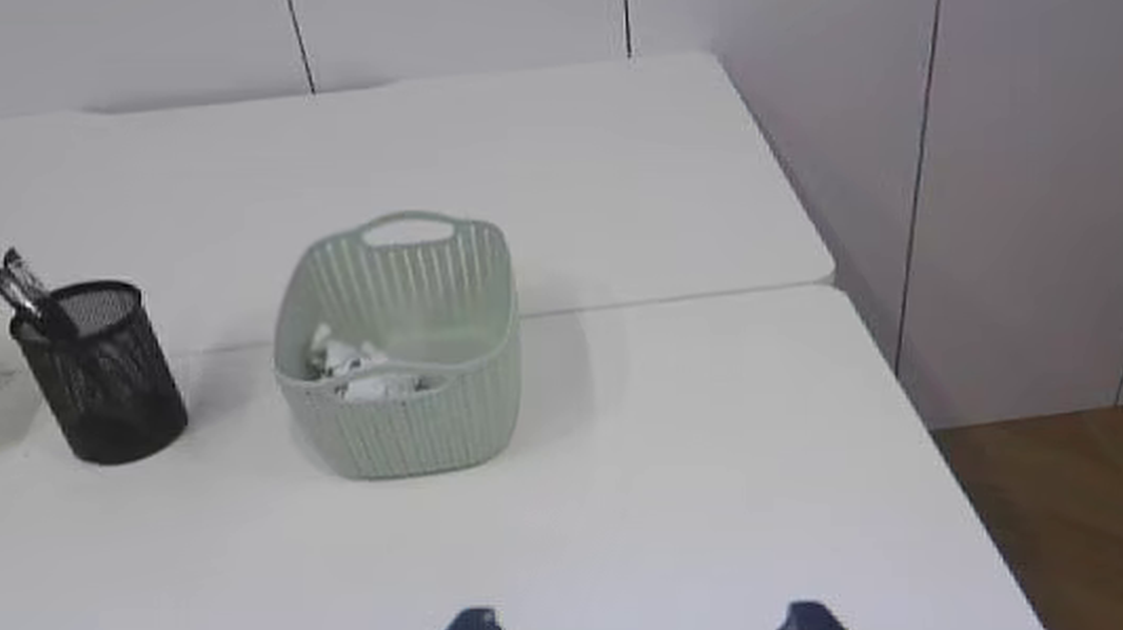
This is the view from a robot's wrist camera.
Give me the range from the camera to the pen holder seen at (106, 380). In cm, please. 68.2 centimetres
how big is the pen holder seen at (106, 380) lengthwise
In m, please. 0.126 metres
